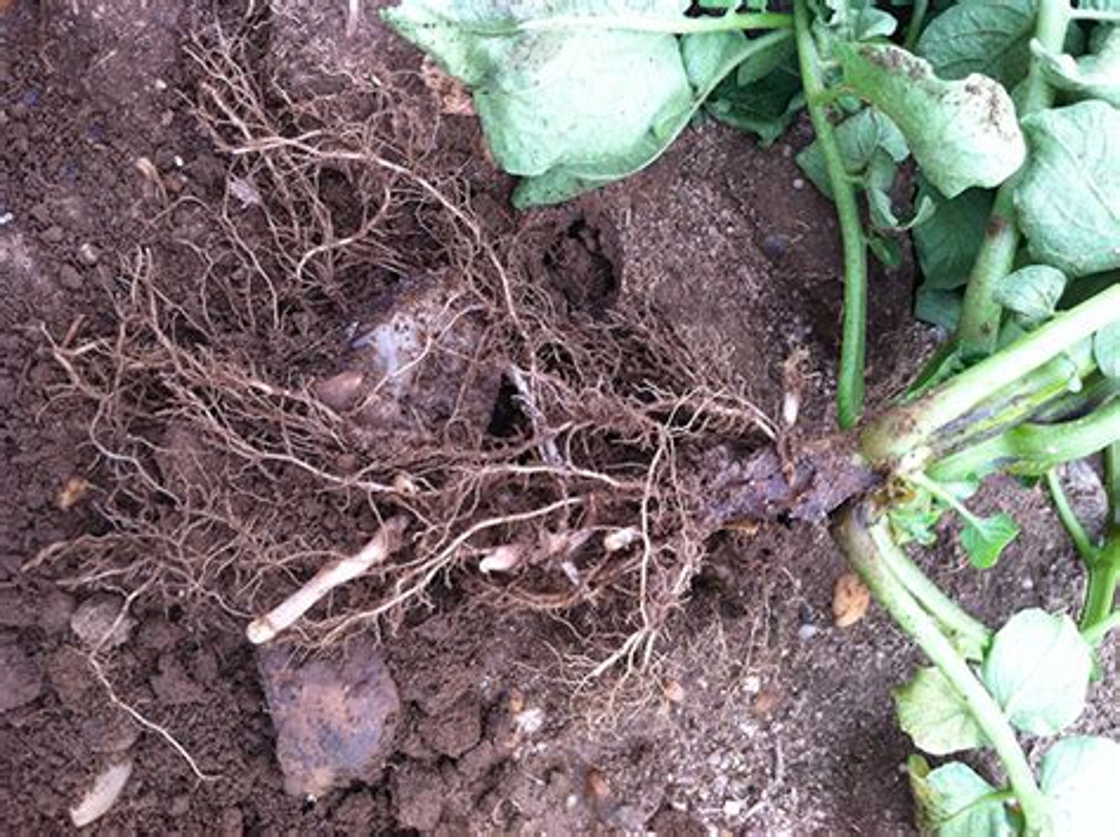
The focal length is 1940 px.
width of the white root located at x=329, y=582 ... 0.7 cm.
the small stone located at x=331, y=717_width ... 4.0 cm.
the white root located at x=329, y=582 size along longest axis ... 6.0 cm.
the white root located at x=329, y=582 distance from lens ... 59.2 cm.
the small stone located at x=331, y=717 to the white root located at x=329, y=582 straight line ... 5.1 cm.
